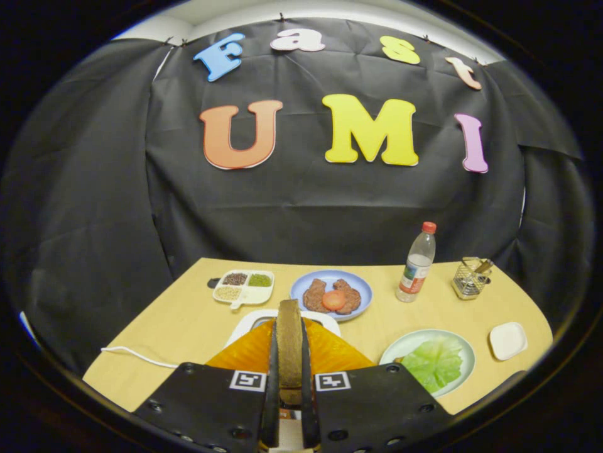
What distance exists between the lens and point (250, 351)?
0.293 feet

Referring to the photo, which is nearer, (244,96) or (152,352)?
(152,352)

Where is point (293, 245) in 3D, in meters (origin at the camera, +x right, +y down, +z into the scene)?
(-0.030, 0.081, 0.775)

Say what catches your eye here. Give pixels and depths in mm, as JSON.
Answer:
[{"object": "clamped upright bread slice", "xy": [290, 342], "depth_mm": 94}]

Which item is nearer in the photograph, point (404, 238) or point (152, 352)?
point (152, 352)

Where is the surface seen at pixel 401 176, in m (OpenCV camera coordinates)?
(0.375, -0.218, 0.676)

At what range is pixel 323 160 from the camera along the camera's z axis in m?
0.687

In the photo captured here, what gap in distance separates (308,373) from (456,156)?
3.080ft

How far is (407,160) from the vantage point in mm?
654

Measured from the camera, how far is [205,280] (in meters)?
0.533

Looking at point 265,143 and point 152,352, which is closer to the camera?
point 152,352

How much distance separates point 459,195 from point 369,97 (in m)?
0.589

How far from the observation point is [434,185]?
66.4 cm

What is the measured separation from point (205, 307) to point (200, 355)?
6.31 inches

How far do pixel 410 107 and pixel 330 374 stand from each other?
906 millimetres

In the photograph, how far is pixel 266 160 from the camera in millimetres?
690

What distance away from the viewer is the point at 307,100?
0.617m

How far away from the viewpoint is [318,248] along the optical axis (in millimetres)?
775
